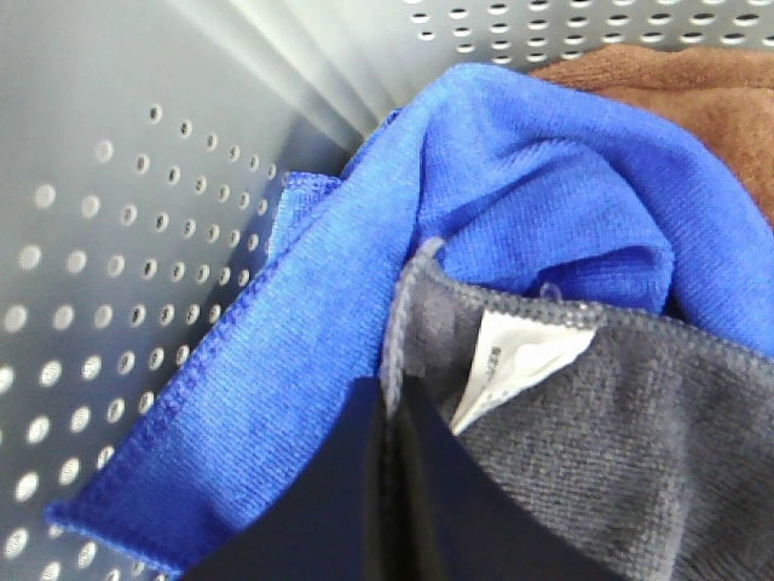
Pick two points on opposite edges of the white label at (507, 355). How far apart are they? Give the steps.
Real size ≈ 1.8 cm
Endpoints: (482, 315), (528, 387)
Size in pixels = √((528 - 482)² + (387 - 315)²) = 85 px
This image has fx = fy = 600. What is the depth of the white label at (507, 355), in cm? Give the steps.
Depth = focal length × real size / size in pixels = 600 × 1.8 / 85 = 12.7 cm
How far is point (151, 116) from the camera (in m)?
0.115
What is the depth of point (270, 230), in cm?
16.8
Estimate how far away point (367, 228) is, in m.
0.139
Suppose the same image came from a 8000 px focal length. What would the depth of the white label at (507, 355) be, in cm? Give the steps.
Depth = focal length × real size / size in pixels = 8000 × 1.8 / 85 = 169.4 cm
